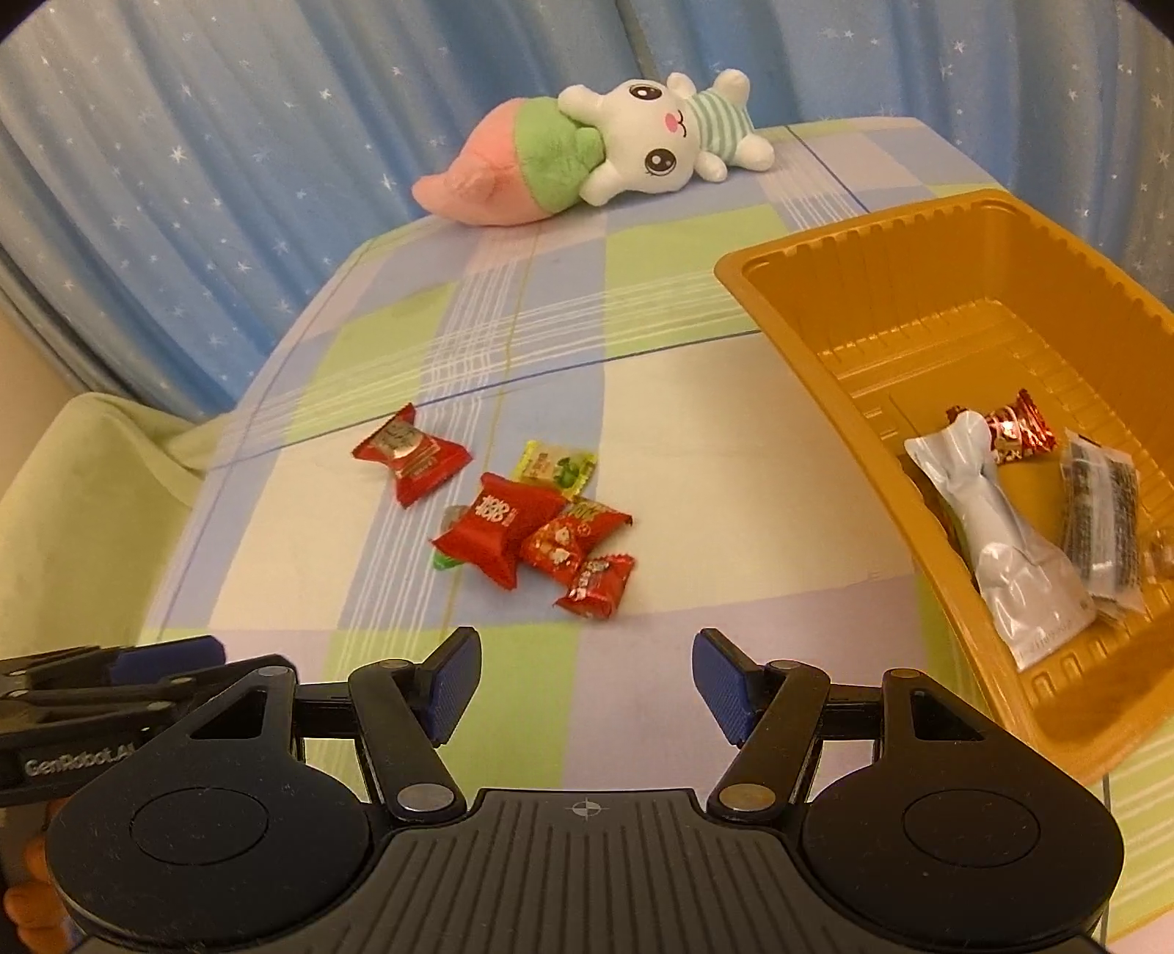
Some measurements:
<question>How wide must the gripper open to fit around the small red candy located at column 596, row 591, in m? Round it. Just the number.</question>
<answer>0.02</answer>
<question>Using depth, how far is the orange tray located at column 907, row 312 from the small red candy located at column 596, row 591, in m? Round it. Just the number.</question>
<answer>0.24</answer>
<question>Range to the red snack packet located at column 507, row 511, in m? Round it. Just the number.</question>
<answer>0.26</answer>
